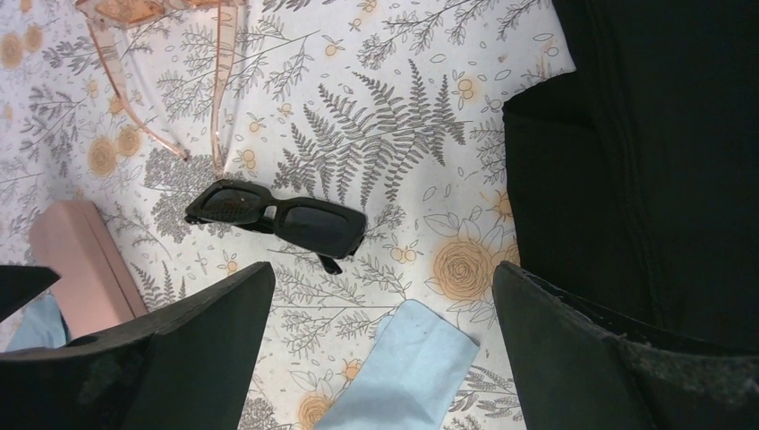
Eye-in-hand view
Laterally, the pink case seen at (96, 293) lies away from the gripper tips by 26 centimeters to the left.
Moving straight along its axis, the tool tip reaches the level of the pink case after 9 centimeters.
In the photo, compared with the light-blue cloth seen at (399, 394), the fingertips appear higher.
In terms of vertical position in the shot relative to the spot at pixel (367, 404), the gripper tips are further up.
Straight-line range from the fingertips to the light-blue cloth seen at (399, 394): 18 centimeters.
